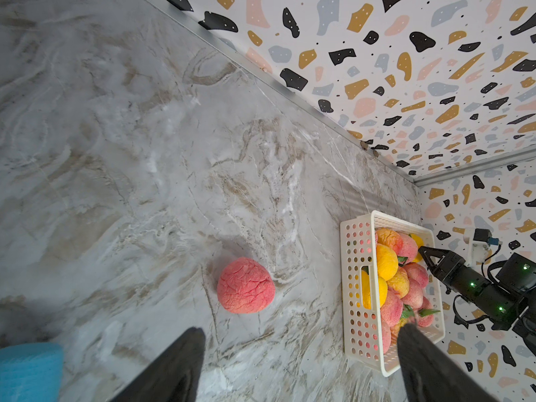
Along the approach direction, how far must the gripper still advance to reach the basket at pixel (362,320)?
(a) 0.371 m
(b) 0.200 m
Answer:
b
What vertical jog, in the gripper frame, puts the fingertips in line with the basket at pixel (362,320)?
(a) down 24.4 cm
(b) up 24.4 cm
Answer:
a
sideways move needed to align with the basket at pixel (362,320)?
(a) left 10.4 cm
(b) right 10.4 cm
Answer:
b
